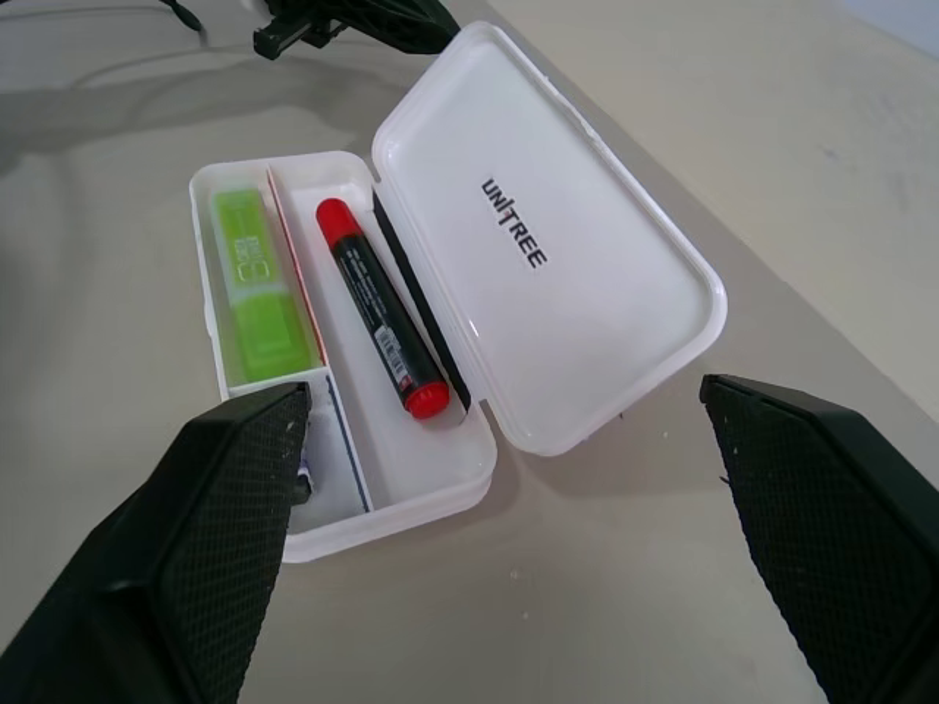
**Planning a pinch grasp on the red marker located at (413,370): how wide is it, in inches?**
About 0.7in

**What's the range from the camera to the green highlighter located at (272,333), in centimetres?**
About 23.4cm

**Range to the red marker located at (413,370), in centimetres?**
About 22.8cm

